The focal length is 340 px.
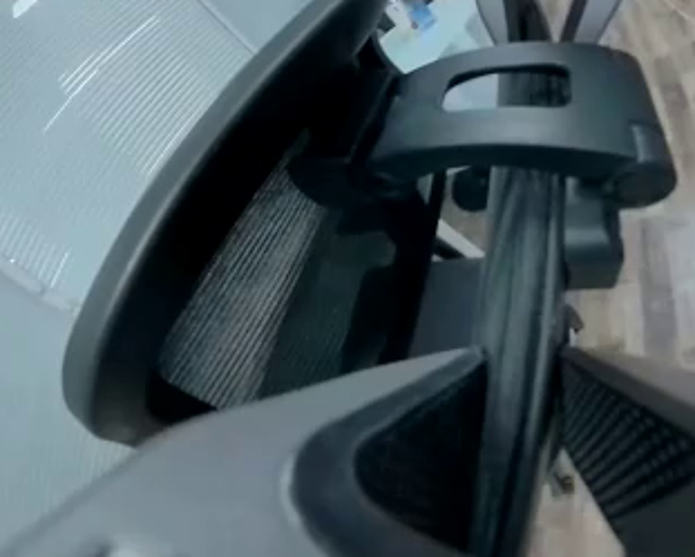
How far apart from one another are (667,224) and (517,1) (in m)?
1.161

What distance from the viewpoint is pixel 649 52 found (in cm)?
95.3

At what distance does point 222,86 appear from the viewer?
136.4 cm

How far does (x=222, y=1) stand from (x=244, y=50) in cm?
26.2

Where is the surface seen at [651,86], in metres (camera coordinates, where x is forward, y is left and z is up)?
(0.916, -1.316, 0.845)

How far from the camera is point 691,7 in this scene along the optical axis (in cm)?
75.0

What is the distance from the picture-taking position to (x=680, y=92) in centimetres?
78.7

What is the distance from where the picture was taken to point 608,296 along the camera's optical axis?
0.907 meters

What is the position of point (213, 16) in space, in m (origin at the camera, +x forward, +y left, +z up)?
(1.297, 0.696, 1.061)

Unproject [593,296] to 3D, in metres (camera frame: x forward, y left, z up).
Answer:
(0.954, -0.805, -0.104)

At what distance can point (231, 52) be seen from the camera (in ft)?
4.492

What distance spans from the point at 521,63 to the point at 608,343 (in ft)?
3.626

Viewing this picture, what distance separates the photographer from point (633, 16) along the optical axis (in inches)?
42.32

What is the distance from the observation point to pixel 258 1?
1397 millimetres

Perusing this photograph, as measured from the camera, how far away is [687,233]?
0.711 metres
